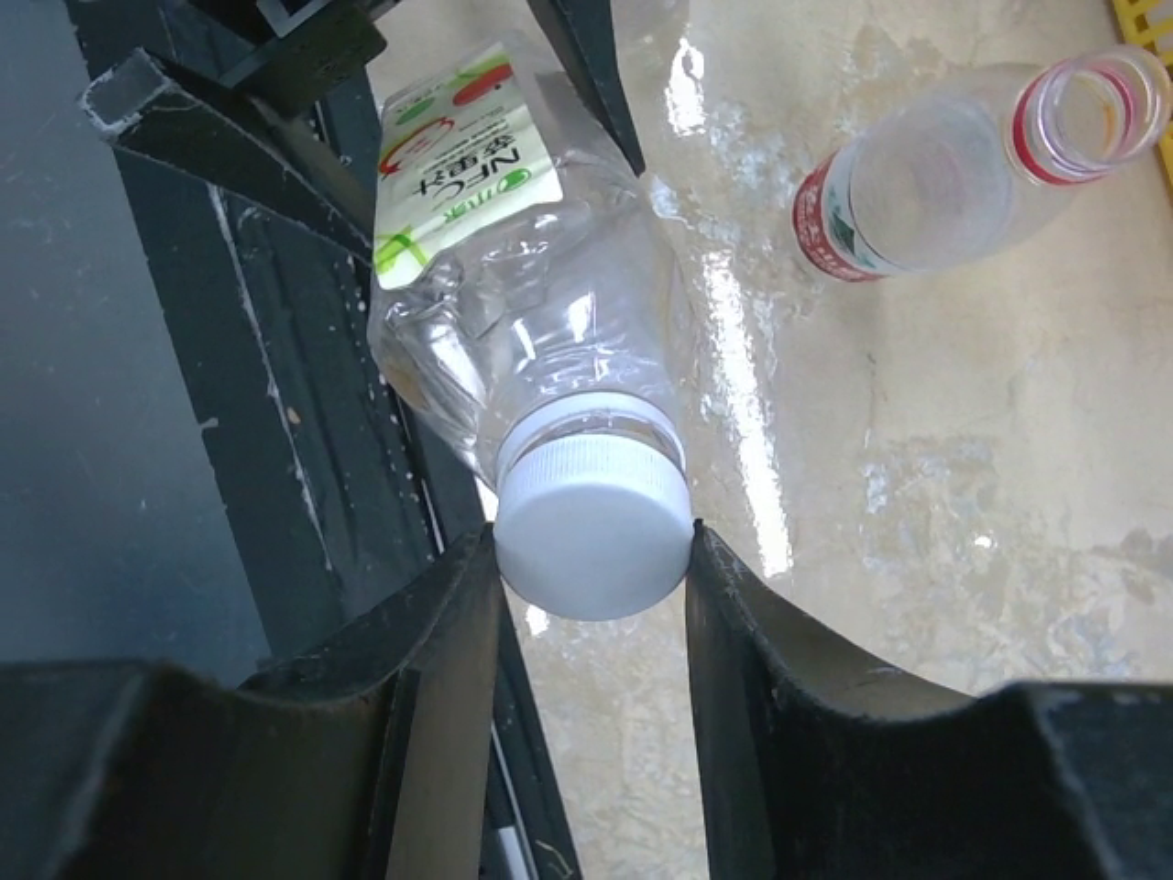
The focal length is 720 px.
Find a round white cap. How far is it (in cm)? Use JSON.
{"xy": [591, 528], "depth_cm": 13.4}
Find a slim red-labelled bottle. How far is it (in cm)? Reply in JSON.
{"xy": [917, 184], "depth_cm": 23.2}
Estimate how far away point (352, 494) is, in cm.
41.7
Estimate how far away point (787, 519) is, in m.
0.42
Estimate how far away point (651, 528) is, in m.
0.13
